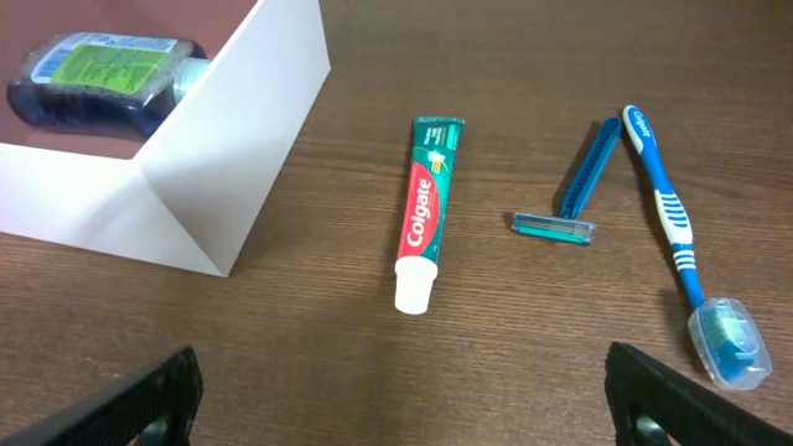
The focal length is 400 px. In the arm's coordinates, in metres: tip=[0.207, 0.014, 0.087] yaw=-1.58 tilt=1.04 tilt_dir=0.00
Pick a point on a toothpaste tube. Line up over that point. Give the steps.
Toothpaste tube: pixel (436, 130)
Going straight down, the gripper lands at: (397, 429)
Gap right in the picture ~ 0.025 m
Gap up in the picture ~ 0.170 m
Picture right, in the arm's axes = (cos(yaw), sin(yaw)) = (cos(-1.58), sin(-1.58)) = (-0.009, -1.000)
Picture up, in the arm's axes = (-sin(yaw), cos(yaw)) = (1.000, -0.009)
Move = gap right * picture right + gap up * picture up = 0.025 * (-0.009, -1.000) + 0.170 * (1.000, -0.009) = (0.170, -0.027) m
Target = tip + move = (0.207, 0.014) + (0.170, -0.027) = (0.377, -0.013) m
Length of the move = sqrt(0.170**2 + (-0.027)**2) = 0.172 m
Lined up before the move (within 0.02 m)? 0.172 >= 0.02, so no
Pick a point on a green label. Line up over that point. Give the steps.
Green label: pixel (105, 67)
Going straight down, the gripper lands at: (397, 429)
Gap right in the picture ~ -0.184 m
Gap up in the picture ~ 0.196 m
Picture right, in the arm's axes = (cos(yaw), sin(yaw)) = (cos(-1.58), sin(-1.58)) = (-0.009, -1.000)
Picture up, in the arm's axes = (-sin(yaw), cos(yaw)) = (1.000, -0.009)
Move = gap right * picture right + gap up * picture up = -0.184 * (-0.009, -1.000) + 0.196 * (1.000, -0.009) = (0.198, 0.182) m
Target = tip + move = (0.207, 0.014) + (0.198, 0.182) = (0.405, 0.196) m
Length of the move = sqrt(0.198**2 + 0.182**2) = 0.269 m
Lined up before the move (within 0.02 m)? 0.269 >= 0.02, so no
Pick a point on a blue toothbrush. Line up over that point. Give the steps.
Blue toothbrush: pixel (725, 335)
Going straight down, the gripper lands at: (397, 429)
Gap right in the picture ~ 0.143 m
Gap up in the picture ~ 0.033 m
Picture right, in the arm's axes = (cos(yaw), sin(yaw)) = (cos(-1.58), sin(-1.58)) = (-0.009, -1.000)
Picture up, in the arm's axes = (-sin(yaw), cos(yaw)) = (1.000, -0.009)
Move = gap right * picture right + gap up * picture up = 0.143 * (-0.009, -1.000) + 0.033 * (1.000, -0.009) = (0.032, -0.143) m
Target = tip + move = (0.207, 0.014) + (0.032, -0.143) = (0.239, -0.129) m
Length of the move = sqrt(0.032**2 + (-0.143)**2) = 0.147 m
Lined up before the move (within 0.02 m)? 0.147 >= 0.02, so no
